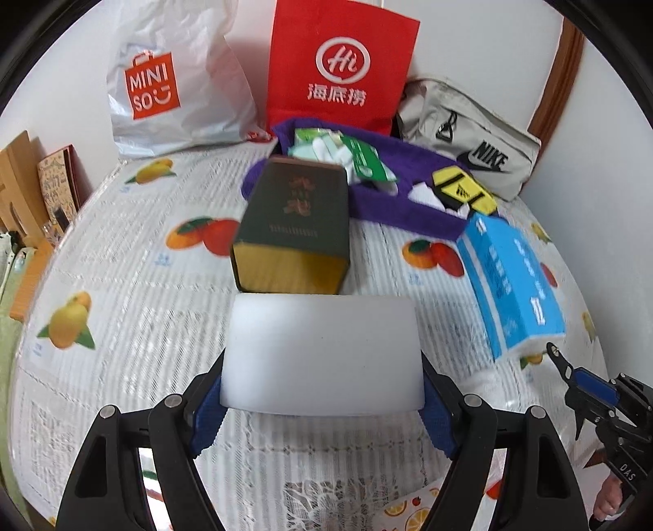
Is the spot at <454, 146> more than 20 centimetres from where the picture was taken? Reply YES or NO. YES.
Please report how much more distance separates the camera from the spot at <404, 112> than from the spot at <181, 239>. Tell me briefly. 15.1 centimetres farther.
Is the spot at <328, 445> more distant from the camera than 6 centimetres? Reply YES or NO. YES.
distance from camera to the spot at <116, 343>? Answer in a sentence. I'd say 14.9 centimetres.
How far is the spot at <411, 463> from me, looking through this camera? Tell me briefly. Maybe 13.8 centimetres.
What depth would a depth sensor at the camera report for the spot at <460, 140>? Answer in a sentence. It's roughly 35.4 centimetres from the lens.
